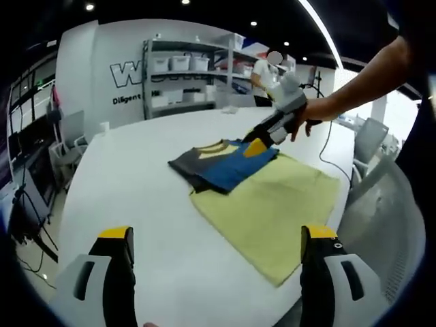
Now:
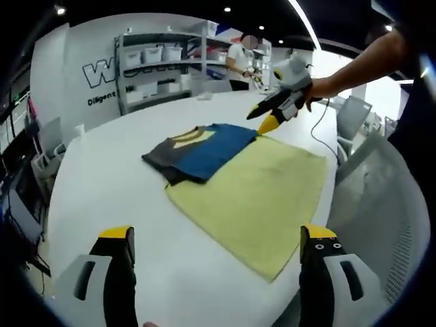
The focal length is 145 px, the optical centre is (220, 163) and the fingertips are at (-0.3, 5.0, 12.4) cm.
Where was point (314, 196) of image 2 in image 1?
[325, 214]
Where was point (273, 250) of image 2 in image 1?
[282, 258]
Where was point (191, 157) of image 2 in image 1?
[215, 169]
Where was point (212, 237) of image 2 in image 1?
[231, 244]
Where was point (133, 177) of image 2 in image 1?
[156, 180]
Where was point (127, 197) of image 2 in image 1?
[150, 198]
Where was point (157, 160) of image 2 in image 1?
[183, 167]
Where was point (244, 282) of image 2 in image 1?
[254, 284]
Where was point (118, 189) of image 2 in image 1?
[142, 189]
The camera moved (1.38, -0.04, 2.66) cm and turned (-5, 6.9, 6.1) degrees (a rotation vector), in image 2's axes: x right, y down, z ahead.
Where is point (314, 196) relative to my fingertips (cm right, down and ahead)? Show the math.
Same point in image 1: (325, 214)
Lens distortion: too large to triangulate
Depth by eye ≈ 24.1 cm
Right of the camera ≈ 18.7 cm
Down from the camera ≈ 6.7 cm
Offset = (right, down, depth) − fingertips = (18.7, 6.7, 24.1) − (-0.3, 5.0, 12.4) = (19.0, 1.7, 11.7) cm
Between the fingers? no
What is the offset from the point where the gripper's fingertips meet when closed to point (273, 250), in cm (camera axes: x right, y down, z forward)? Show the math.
Same point in image 1: (282, 258)
Lens distortion: too large to triangulate
Depth by eye ≈ 16.3 cm
Right of the camera ≈ 7.1 cm
Down from the camera ≈ 12.0 cm
Offset = (right, down, depth) − fingertips = (7.1, 12.0, 16.3) − (-0.3, 5.0, 12.4) = (7.4, 7.0, 3.9) cm
Between the fingers? no
